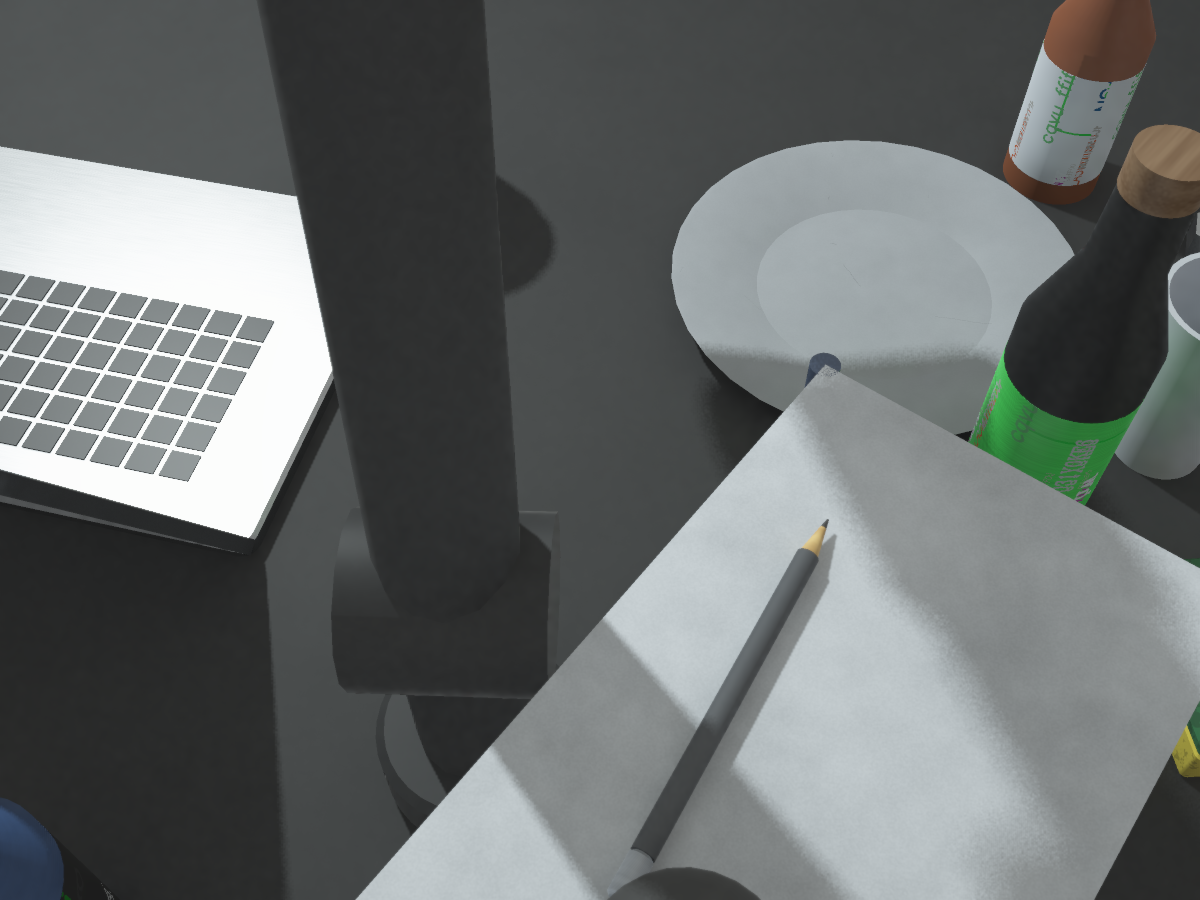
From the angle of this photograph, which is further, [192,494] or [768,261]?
[768,261]

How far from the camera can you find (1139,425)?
610mm

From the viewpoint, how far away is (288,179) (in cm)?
76.9

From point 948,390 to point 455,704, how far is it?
33.8 cm

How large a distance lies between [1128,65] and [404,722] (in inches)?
20.32

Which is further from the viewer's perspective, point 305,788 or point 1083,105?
point 1083,105

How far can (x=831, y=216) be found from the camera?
74.1 cm

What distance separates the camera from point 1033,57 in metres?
0.84

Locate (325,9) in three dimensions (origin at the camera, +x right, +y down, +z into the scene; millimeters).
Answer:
(-57, -91, 255)

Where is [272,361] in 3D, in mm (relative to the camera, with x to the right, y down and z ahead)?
(-176, -48, 664)

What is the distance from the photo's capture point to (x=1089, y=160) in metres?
0.73

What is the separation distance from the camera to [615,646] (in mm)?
393

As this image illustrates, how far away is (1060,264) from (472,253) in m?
0.49

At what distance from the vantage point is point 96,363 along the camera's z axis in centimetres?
66.2

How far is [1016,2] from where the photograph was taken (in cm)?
87.7

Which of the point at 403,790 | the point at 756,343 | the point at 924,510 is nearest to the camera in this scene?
the point at 924,510

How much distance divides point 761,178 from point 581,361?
0.17 m
